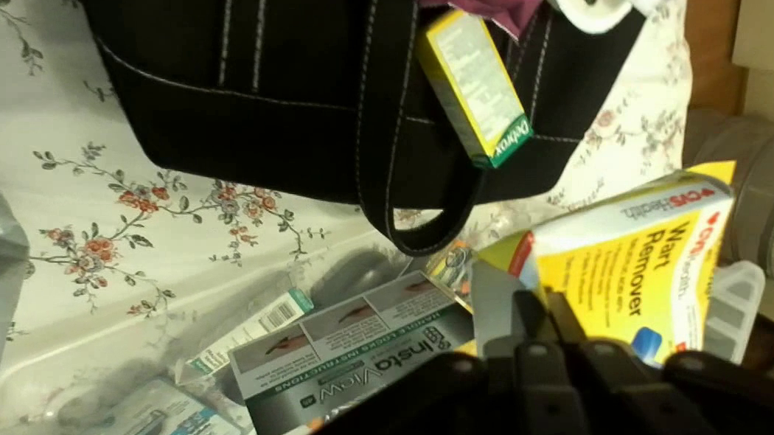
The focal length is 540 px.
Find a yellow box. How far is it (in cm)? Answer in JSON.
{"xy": [618, 265], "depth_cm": 18.3}
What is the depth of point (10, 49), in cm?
31.2
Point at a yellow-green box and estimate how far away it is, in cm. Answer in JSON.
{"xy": [478, 87], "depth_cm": 35.4}
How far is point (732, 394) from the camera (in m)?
0.11
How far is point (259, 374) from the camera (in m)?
0.34
